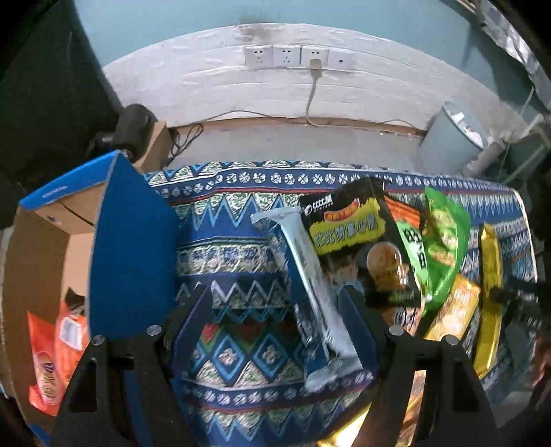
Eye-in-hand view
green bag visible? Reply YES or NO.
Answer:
YES
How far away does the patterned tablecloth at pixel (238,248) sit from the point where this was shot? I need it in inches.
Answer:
7.2
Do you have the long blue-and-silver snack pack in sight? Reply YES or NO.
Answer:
YES
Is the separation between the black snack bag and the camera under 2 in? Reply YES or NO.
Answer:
NO
